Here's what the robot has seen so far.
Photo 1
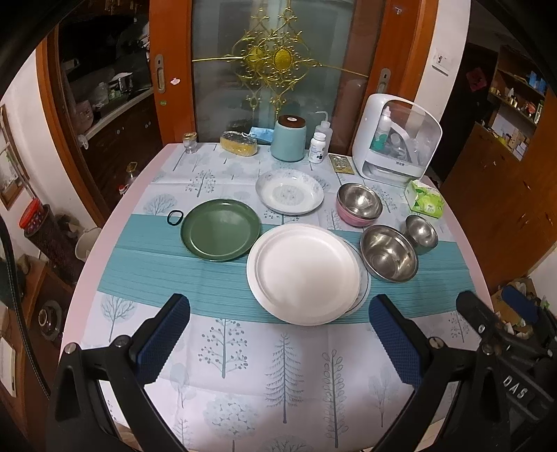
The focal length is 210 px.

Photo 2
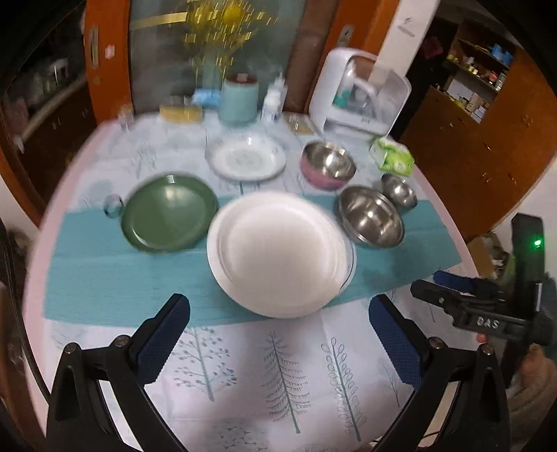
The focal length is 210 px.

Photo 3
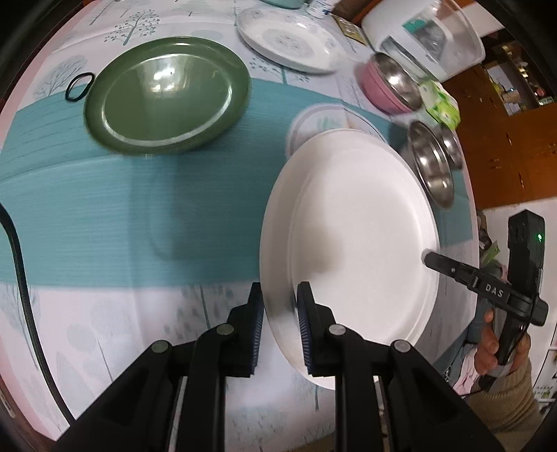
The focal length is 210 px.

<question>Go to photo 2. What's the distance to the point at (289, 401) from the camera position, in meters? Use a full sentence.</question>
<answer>The estimated depth of the point at (289, 401) from the camera is 0.223 m.</answer>
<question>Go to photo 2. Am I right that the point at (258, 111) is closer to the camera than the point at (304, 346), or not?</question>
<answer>no</answer>
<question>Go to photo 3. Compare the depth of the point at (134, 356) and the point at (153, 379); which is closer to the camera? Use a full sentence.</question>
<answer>Of the point at (153, 379) and the point at (134, 356), the one nearer the lens is the point at (153, 379).</answer>
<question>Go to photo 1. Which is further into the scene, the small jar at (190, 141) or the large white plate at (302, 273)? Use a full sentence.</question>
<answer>Measured from the camera, the farther of the small jar at (190, 141) and the large white plate at (302, 273) is the small jar.</answer>
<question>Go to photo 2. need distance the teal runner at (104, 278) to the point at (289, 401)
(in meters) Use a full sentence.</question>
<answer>Going straight from the teal runner at (104, 278) to the point at (289, 401) covers 0.328 m.</answer>
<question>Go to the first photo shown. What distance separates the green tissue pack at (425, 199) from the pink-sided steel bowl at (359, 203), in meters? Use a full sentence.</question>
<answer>Between the green tissue pack at (425, 199) and the pink-sided steel bowl at (359, 203), the distance is 0.267 m.</answer>
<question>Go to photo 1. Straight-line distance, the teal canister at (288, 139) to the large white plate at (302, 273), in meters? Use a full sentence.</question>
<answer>The vector from the teal canister at (288, 139) to the large white plate at (302, 273) has a length of 0.415 m.</answer>
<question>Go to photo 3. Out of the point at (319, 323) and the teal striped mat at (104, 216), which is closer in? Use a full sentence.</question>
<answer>Of the point at (319, 323) and the teal striped mat at (104, 216), the lower depth value goes to the point at (319, 323).</answer>
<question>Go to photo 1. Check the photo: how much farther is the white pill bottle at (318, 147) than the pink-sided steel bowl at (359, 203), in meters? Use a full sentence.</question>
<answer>Subtracting the depth of the pink-sided steel bowl at (359, 203) from that of the white pill bottle at (318, 147) gives 0.120 m.</answer>
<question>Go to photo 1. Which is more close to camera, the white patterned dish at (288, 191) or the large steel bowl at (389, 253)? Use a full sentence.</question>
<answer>For the white patterned dish at (288, 191) versus the large steel bowl at (389, 253), closer to the camera is the large steel bowl.</answer>
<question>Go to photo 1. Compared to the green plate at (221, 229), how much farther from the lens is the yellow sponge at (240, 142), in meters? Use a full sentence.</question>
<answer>The depth of the yellow sponge at (240, 142) exceeds that of the green plate at (221, 229) by 0.182 m.</answer>
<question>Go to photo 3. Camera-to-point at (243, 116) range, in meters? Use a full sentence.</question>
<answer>The range from the camera to the point at (243, 116) is 0.193 m.</answer>
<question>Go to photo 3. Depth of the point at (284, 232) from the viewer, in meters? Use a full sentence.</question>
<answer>The point at (284, 232) appears at a camera distance of 0.118 m.</answer>
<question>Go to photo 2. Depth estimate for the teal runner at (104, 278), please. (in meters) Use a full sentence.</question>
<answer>The teal runner at (104, 278) sits 0.252 m from the camera.</answer>
